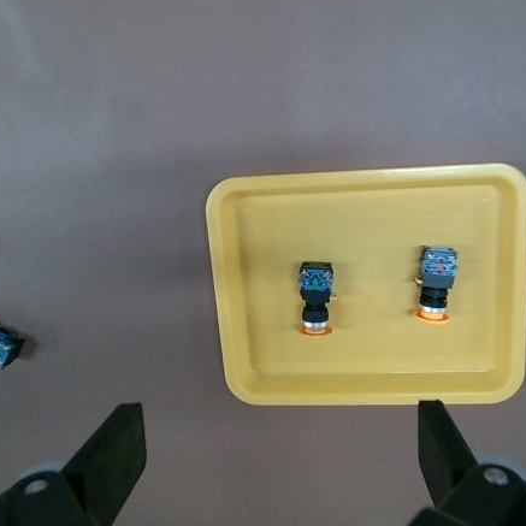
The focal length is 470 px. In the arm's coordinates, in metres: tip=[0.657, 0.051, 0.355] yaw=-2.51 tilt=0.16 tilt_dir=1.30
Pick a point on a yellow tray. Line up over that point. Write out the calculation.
Yellow tray: pixel (366, 222)
Going straight down, the gripper lands at: (340, 223)
Offset right in the image ≈ 0.028 m
Offset up in the image ≈ 0.002 m
Image right, in the arm's axes = (cos(yaw), sin(yaw)) = (cos(-2.51), sin(-2.51)) = (-0.807, -0.590)
Image up, in the arm's axes = (-sin(yaw), cos(yaw)) = (0.590, -0.807)
Move = offset right * image right + offset up * image up = 0.028 * (-0.807, -0.590) + 0.002 * (0.590, -0.807) = (-0.021, -0.018) m
Target = tip + move = (0.657, 0.051) + (-0.021, -0.018) = (0.636, 0.033) m
Length of the move = sqrt((-0.021)^2 + (-0.018)^2) = 0.028 m
Lined up before moving (within 0.02 m)? 0.028 >= 0.02, so no
